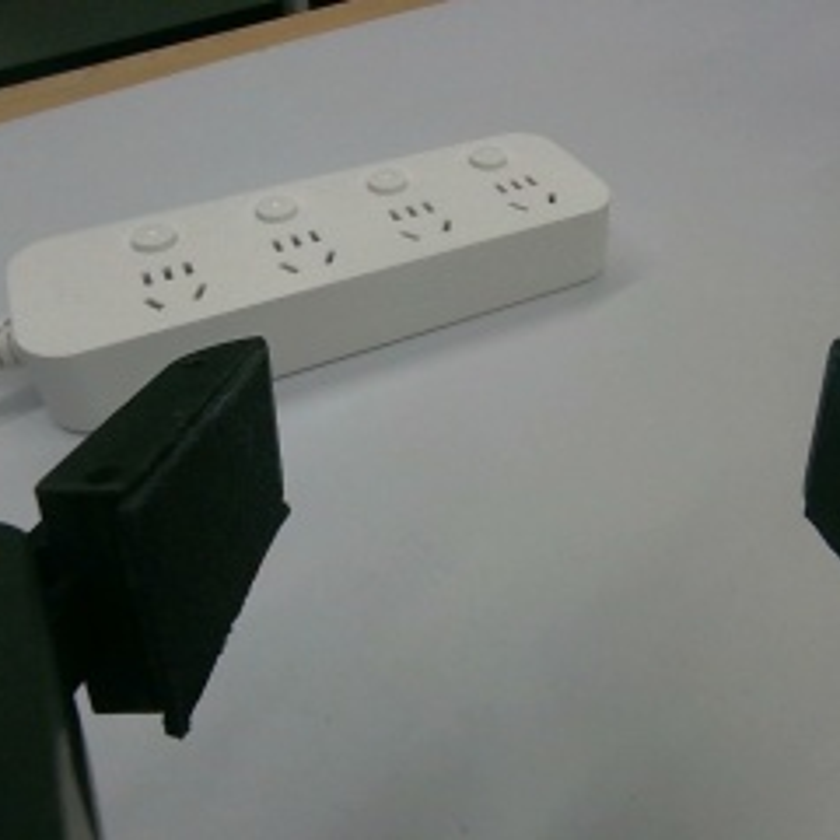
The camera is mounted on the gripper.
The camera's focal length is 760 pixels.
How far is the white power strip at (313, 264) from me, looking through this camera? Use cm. 24.3 cm
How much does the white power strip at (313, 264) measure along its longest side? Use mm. 201 mm
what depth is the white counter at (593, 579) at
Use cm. 20.0 cm
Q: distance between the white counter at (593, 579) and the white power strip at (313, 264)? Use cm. 13.2 cm
